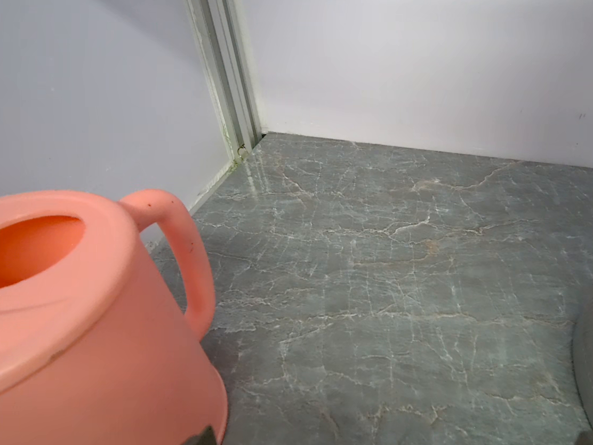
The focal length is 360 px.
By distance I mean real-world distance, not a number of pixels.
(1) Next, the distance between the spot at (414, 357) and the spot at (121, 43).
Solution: 33.6cm
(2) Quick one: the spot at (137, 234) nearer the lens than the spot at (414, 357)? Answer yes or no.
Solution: yes
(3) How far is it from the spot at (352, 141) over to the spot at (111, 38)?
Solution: 24.1cm
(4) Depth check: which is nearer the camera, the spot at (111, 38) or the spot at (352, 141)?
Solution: the spot at (111, 38)
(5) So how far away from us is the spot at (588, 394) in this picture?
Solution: 16.3cm
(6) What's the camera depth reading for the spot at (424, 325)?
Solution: 23.1cm
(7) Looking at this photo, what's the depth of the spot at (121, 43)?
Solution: 35.7cm
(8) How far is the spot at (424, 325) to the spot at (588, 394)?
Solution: 10.3cm
